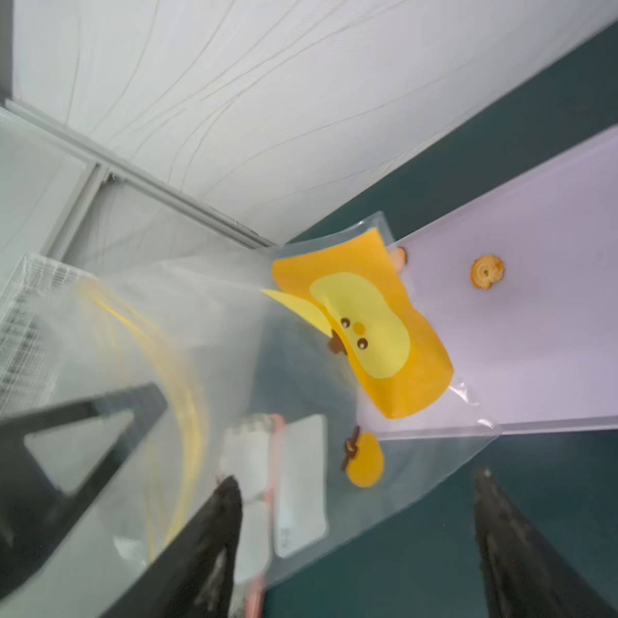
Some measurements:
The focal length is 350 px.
(1) What direction, left or right, puts the gripper in line with the lilac tray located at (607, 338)?
Solution: right
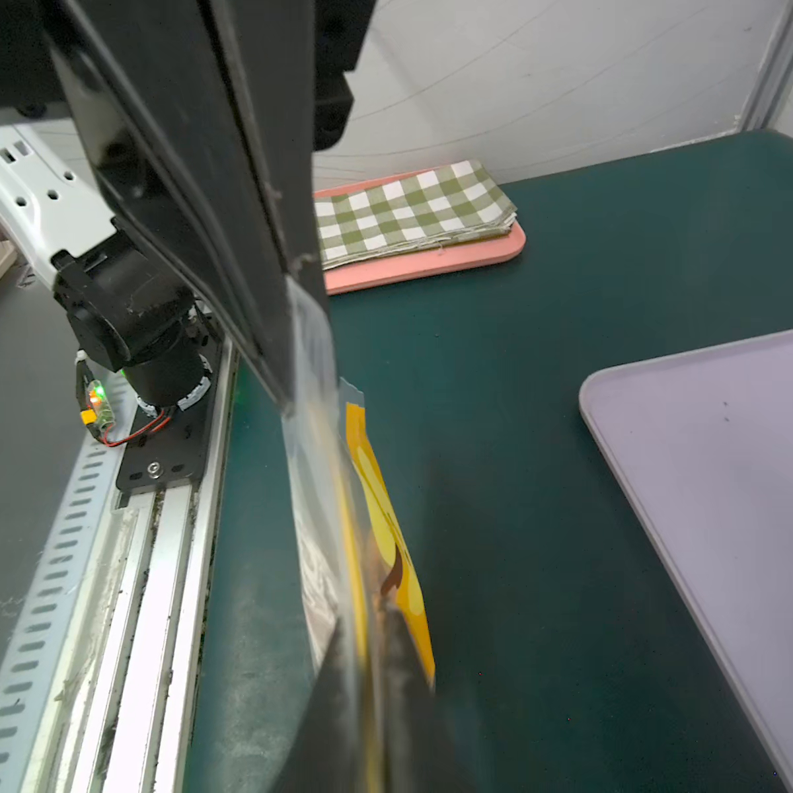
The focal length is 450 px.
(2) What direction, left or right, puts the gripper in line with the pink tray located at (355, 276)?
Solution: left
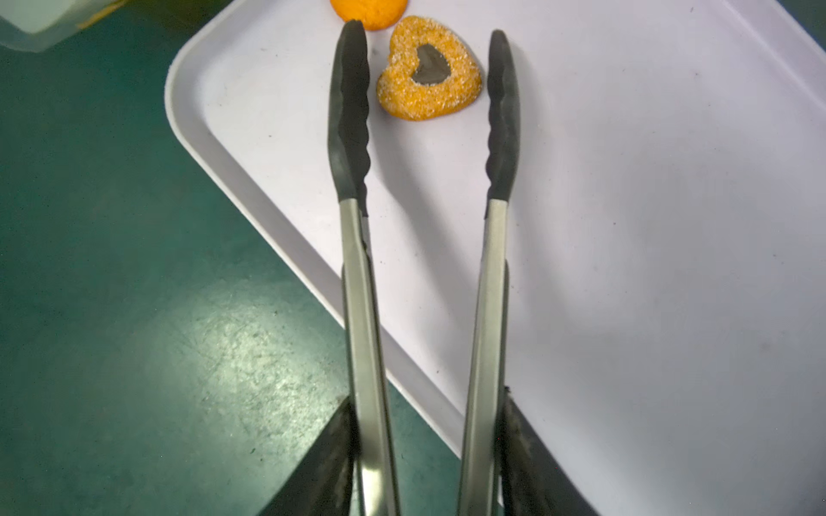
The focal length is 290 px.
(3) What direction, left or right, puts the gripper in line with the tray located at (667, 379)?
Solution: right
